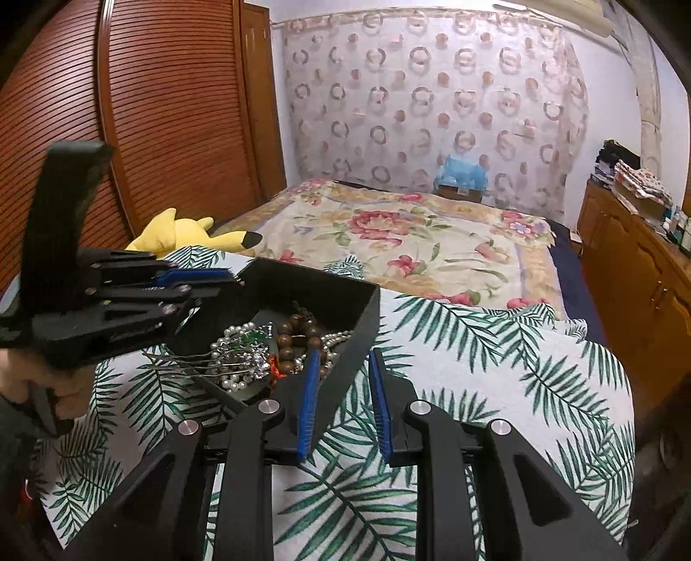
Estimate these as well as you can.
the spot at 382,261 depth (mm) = 837
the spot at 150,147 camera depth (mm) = 681
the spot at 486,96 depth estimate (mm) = 1238
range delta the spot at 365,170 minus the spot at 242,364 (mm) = 1781
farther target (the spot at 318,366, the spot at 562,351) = spot at 562,351
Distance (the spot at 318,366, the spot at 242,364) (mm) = 105
